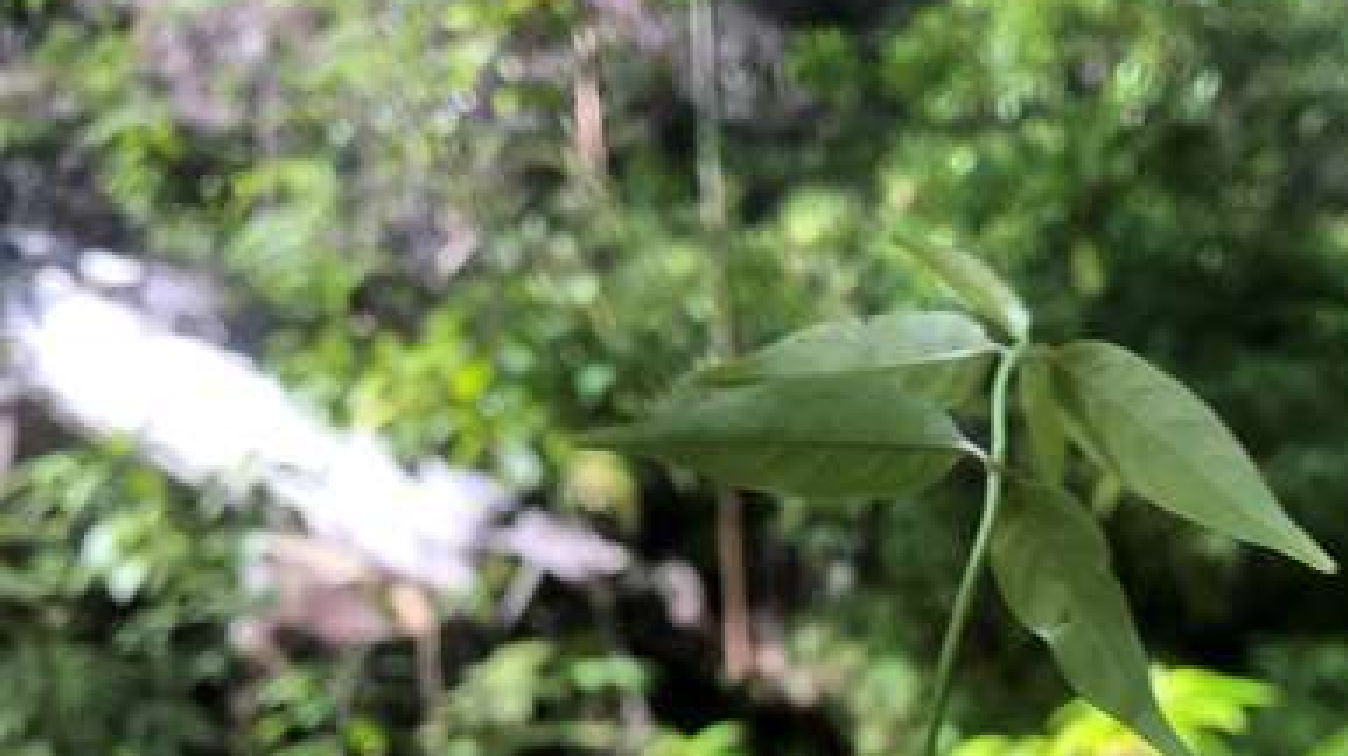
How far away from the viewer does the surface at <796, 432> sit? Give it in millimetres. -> Roughly 218 millimetres
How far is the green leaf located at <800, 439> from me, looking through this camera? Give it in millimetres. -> Roughly 218 millimetres
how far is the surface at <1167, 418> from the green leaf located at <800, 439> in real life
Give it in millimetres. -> Roughly 33 millimetres
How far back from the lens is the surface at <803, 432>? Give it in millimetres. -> Roughly 218 millimetres
